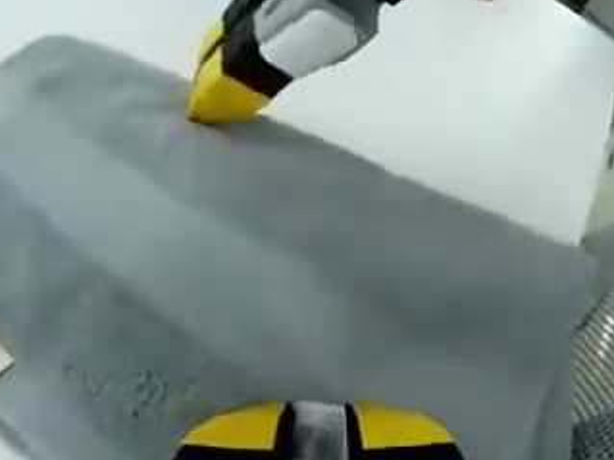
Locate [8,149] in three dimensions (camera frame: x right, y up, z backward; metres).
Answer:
(-0.139, 0.038, -0.151)

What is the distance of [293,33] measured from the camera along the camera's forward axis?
0.123 meters

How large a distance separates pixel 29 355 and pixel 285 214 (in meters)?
0.108

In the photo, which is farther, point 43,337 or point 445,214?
point 445,214

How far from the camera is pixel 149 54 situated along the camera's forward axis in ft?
0.797

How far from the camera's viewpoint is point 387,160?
22.2cm

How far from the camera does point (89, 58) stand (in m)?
0.204

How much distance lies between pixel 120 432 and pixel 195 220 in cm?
8.1

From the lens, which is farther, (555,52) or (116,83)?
(555,52)

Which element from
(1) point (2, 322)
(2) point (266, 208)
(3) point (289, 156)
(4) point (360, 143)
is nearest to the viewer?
(1) point (2, 322)

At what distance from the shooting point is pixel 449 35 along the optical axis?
403mm

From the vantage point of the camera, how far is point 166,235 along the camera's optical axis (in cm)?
14.3

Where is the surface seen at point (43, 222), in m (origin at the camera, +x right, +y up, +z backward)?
(-0.101, 0.003, -0.133)

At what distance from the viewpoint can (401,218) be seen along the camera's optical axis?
173 mm

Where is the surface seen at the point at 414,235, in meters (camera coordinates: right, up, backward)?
(0.045, -0.002, -0.168)

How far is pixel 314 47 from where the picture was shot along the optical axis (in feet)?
0.419

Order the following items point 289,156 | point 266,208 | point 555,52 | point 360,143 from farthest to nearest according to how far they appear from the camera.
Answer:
point 555,52
point 360,143
point 289,156
point 266,208

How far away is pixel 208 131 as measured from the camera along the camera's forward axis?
181 mm

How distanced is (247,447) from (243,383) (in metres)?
0.034

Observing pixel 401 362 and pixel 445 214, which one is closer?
pixel 401 362

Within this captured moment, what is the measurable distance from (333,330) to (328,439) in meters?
0.038

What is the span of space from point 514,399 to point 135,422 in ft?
0.424

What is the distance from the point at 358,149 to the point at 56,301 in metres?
0.168
